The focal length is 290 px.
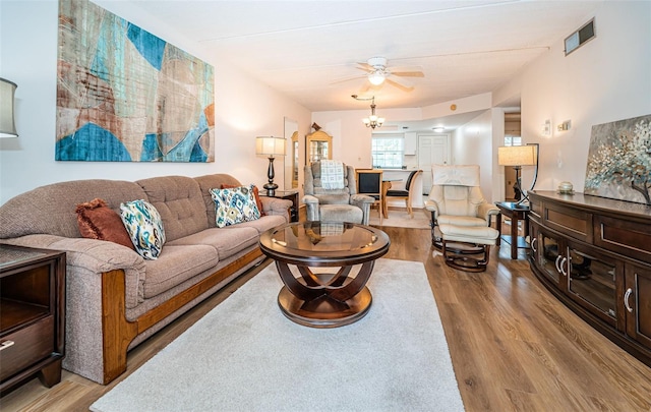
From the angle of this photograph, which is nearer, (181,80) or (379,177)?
(181,80)

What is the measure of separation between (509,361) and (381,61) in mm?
3365

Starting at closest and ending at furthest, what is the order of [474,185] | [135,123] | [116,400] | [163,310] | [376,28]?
[116,400], [163,310], [135,123], [376,28], [474,185]

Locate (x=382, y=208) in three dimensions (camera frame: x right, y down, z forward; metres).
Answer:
(1.23, 0.04, 6.17)

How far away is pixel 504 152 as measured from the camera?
3768mm

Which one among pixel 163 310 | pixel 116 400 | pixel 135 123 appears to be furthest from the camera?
pixel 135 123

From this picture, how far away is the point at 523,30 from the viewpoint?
3.08m

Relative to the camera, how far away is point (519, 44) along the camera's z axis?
3.45m

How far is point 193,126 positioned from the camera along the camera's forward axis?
325cm

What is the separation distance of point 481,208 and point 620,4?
2.12 metres

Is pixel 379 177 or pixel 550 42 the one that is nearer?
pixel 550 42

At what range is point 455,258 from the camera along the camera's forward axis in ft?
11.0

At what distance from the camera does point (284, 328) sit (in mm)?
1899

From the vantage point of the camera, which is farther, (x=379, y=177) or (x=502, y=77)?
(x=379, y=177)

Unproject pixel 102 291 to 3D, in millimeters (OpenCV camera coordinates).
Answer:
(-1059, 405, 1366)

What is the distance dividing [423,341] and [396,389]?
47 centimetres

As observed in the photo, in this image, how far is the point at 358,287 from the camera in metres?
2.07

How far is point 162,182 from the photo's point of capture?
2.64 meters

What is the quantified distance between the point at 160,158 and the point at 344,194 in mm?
2769

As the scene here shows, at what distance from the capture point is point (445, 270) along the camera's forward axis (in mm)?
3049

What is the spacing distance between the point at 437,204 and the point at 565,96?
5.92 ft

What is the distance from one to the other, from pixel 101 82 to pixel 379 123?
179 inches

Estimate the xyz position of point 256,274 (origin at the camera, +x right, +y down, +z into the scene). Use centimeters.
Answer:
(-69, 69, 290)
